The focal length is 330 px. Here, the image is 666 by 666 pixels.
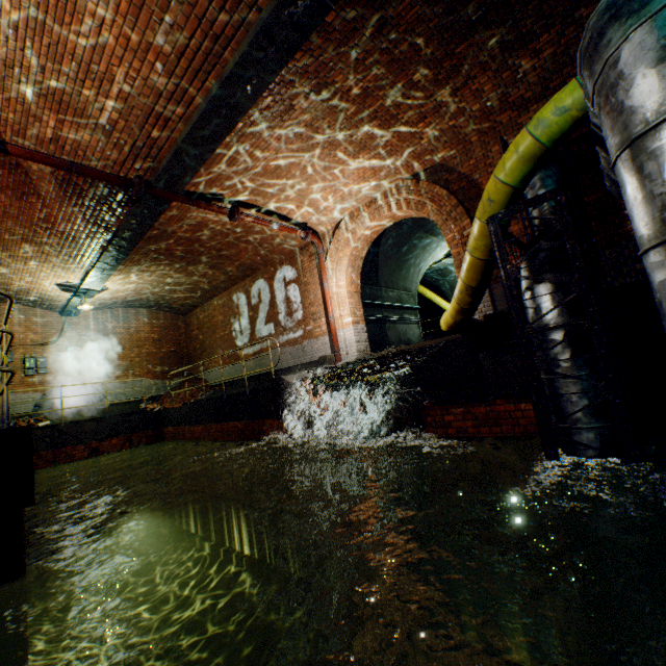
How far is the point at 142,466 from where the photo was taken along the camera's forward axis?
1220 cm

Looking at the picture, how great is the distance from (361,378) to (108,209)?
6.91 meters

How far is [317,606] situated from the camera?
681 centimetres

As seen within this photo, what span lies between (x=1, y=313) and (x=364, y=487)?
14259mm

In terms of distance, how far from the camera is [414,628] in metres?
5.49

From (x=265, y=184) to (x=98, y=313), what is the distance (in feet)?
35.7

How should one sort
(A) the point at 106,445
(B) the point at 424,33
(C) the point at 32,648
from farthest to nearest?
1. (A) the point at 106,445
2. (C) the point at 32,648
3. (B) the point at 424,33

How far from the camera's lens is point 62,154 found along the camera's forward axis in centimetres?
597

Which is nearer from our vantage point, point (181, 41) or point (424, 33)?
point (181, 41)

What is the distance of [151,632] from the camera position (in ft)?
25.6

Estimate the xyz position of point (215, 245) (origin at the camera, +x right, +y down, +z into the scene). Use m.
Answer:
(-3.70, -2.78, 10.52)

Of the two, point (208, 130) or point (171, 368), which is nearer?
point (208, 130)

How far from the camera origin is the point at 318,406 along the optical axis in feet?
23.2

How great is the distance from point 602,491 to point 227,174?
786 cm

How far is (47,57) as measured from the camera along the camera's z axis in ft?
14.5

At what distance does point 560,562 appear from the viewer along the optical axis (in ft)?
13.9

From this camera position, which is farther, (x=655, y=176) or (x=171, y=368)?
(x=171, y=368)

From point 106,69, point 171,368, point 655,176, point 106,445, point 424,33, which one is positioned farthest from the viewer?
point 171,368

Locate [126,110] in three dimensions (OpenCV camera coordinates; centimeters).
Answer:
(-323, -348, 521)

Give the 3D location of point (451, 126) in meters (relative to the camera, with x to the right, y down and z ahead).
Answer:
(2.40, -4.20, 6.78)

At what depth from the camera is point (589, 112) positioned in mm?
2811

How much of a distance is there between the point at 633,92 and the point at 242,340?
42.0 feet

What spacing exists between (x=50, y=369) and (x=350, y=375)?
11801mm
